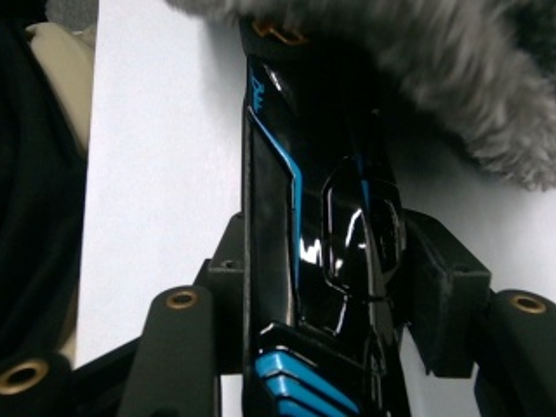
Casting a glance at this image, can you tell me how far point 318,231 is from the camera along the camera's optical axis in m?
0.074

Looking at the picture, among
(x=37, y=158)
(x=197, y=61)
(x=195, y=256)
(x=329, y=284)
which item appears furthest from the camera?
(x=37, y=158)

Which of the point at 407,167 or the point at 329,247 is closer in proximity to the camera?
the point at 329,247

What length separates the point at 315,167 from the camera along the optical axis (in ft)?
0.257

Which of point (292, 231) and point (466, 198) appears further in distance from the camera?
point (466, 198)

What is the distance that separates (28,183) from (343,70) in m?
0.210

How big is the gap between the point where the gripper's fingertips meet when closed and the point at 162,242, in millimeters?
58

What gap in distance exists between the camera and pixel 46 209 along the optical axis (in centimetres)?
22.3

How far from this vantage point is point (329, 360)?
0.064 metres

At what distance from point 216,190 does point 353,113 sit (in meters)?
0.068

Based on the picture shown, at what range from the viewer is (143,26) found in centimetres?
16.8

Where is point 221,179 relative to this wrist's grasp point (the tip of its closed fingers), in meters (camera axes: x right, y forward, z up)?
(-0.034, 0.027, 0.017)

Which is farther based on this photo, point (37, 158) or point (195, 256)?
point (37, 158)

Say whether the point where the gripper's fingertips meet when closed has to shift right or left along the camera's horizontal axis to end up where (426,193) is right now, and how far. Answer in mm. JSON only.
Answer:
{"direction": "right", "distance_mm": 40}

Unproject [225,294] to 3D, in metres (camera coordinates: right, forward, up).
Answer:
(-0.010, 0.074, -0.017)

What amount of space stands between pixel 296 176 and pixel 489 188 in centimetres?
9.1

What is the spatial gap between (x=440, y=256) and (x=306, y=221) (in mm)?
27

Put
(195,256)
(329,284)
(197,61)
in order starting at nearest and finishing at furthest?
(329,284) < (195,256) < (197,61)

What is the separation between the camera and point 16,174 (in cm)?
22.5

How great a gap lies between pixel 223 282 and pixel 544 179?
0.352ft

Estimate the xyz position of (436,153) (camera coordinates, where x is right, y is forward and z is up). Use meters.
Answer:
(0.059, 0.138, 0.020)

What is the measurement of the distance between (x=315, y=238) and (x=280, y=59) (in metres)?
0.042

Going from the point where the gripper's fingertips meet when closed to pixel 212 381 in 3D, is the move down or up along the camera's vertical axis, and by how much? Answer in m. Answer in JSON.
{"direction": "down", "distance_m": 0.017}

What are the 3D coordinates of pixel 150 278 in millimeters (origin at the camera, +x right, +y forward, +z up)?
(-43, 129, -24)

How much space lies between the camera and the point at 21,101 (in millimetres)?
248

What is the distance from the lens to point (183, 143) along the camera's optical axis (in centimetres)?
14.6

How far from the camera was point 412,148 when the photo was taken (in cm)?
14.0
